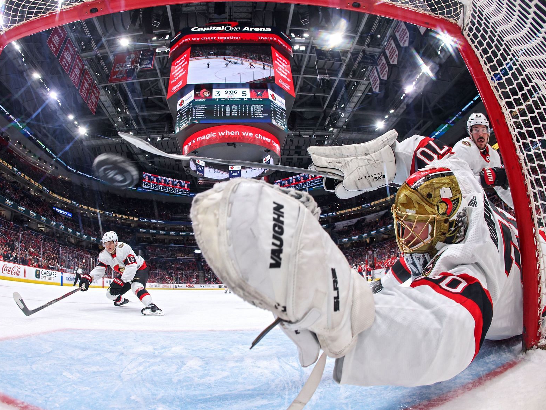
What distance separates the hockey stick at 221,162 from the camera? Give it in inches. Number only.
68.5

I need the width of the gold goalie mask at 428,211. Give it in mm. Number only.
216

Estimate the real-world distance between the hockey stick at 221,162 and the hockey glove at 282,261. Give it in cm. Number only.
106.4

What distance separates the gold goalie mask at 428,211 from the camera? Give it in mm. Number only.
1212

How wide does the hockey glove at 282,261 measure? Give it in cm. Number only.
18.9

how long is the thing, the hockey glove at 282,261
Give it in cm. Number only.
37.7

